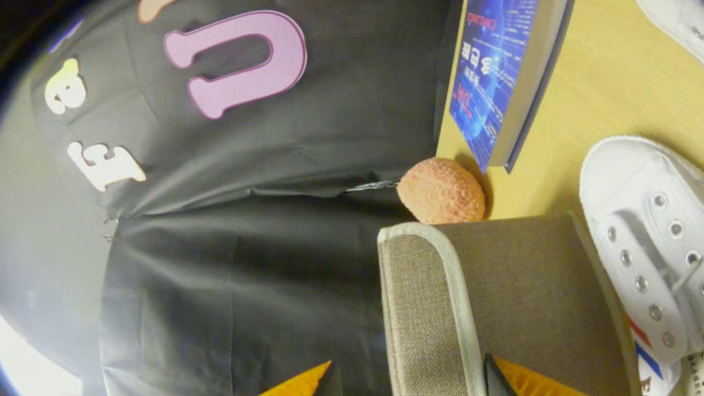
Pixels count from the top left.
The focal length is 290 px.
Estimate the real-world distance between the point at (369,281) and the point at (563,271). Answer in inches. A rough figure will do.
22
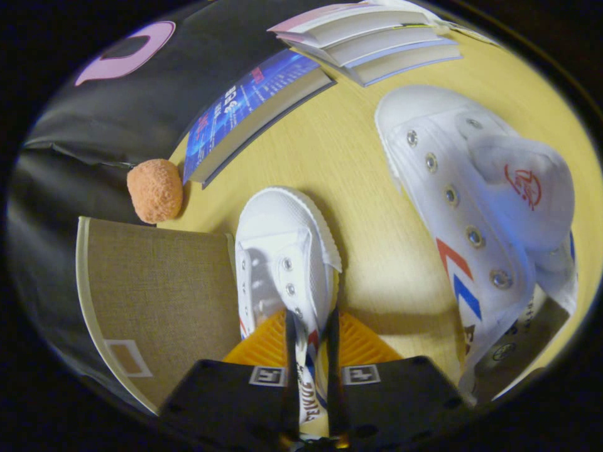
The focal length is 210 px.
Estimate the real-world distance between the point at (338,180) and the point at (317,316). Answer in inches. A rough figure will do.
5
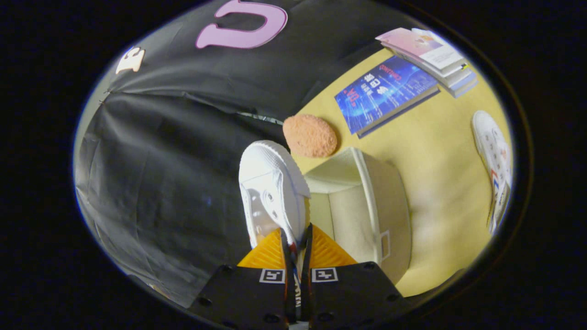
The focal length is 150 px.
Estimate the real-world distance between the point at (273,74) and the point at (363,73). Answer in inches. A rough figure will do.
14
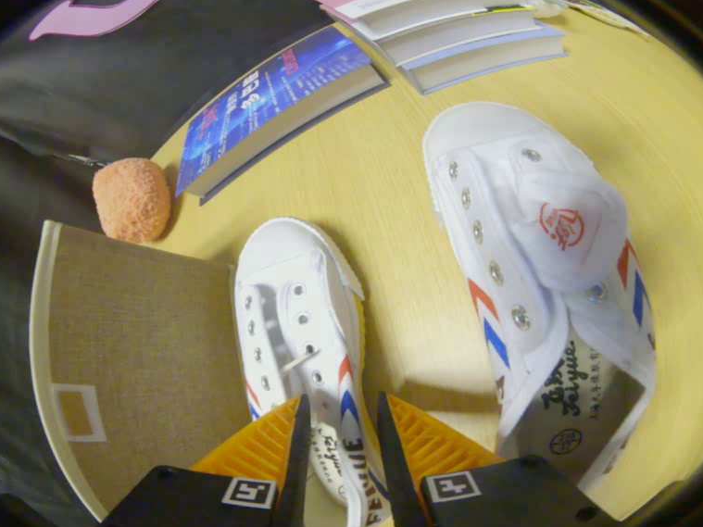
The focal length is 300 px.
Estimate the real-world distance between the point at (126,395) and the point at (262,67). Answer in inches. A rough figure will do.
17
